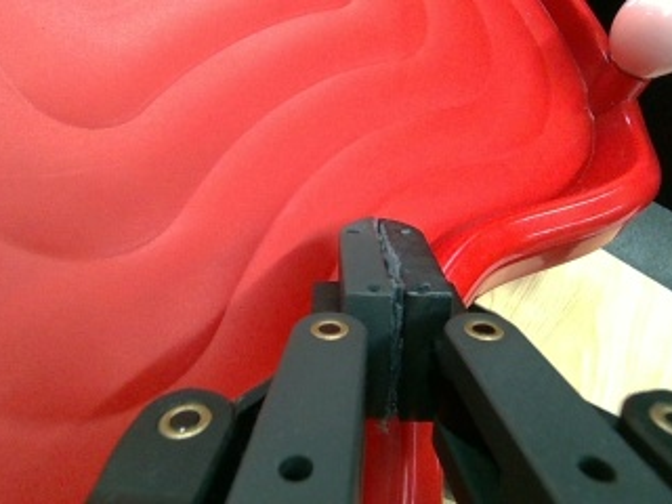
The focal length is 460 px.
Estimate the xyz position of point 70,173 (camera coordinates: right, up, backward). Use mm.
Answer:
(-54, 16, -92)

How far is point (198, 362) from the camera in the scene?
0.330ft

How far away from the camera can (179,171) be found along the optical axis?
0.104 metres

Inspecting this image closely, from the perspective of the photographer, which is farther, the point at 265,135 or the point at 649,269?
the point at 649,269

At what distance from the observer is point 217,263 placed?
10.5 centimetres

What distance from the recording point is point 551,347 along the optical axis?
0.472 metres

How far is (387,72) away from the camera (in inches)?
5.50

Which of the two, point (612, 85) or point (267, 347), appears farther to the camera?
point (612, 85)

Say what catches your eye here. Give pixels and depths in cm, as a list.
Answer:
- red lid (148,211): 9.9 cm

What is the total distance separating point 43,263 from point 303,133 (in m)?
0.068

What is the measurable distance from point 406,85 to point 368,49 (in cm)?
1.6

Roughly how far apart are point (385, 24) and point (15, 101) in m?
0.104

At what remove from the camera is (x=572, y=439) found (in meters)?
0.051

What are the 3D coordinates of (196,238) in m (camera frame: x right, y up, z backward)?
(-0.032, 0.003, -0.104)

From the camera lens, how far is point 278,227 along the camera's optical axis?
0.114 m

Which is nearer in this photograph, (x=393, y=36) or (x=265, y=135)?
(x=265, y=135)

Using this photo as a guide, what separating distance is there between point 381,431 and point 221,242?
0.178 feet

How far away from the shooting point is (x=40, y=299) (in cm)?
8.6
